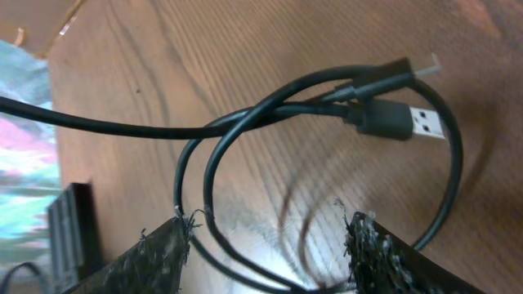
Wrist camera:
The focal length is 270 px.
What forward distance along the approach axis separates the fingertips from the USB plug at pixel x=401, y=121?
About 2.2 cm
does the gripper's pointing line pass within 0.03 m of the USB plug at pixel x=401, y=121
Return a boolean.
False
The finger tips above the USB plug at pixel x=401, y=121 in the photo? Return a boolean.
False
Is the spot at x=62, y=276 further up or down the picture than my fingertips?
Down
